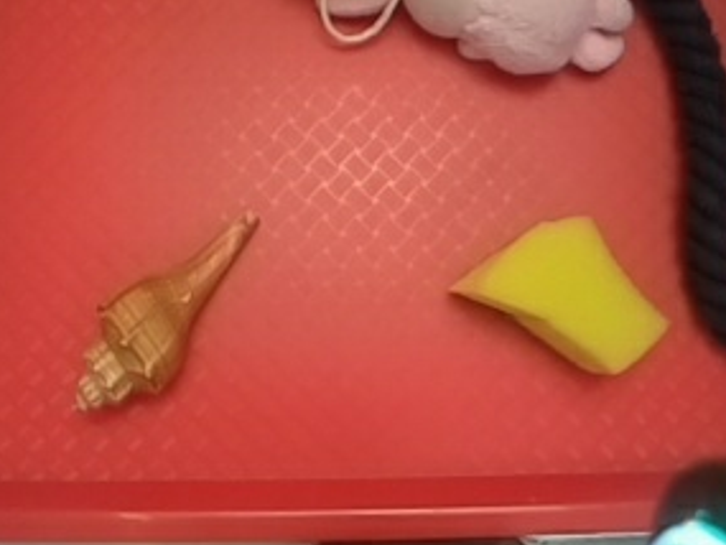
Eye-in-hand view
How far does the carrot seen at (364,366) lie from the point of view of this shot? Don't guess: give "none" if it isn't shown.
none
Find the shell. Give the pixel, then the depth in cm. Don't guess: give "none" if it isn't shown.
(161,317), 28 centimetres
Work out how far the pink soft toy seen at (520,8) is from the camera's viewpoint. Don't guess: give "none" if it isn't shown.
28 centimetres
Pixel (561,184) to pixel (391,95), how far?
7 centimetres
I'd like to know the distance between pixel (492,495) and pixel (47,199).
18 centimetres
